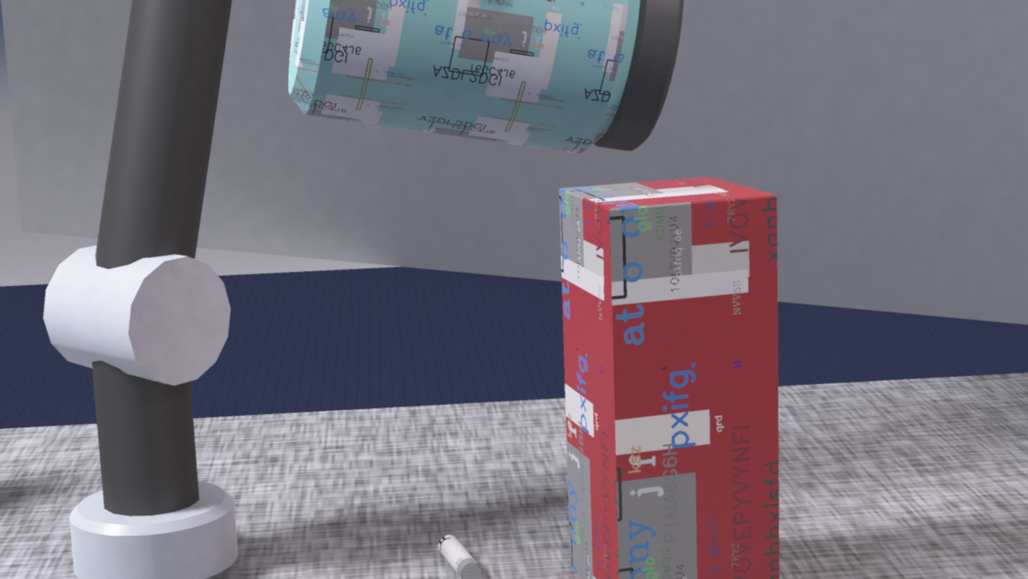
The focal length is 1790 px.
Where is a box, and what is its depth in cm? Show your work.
Pixel: (671, 379)
Edges: (565, 380), (778, 377)
Apparent span = √((778 - 565)² + (380 - 377)²) = 213 px
Real span ≈ 10.2 cm
Depth = focal length · real span / apparent span = 1790 · 10.2 / 213 = 85.7 cm
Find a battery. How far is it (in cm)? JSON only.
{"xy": [459, 558], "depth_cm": 86.2}
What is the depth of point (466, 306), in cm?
487.2
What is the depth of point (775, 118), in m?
4.700
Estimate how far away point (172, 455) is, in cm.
86.2
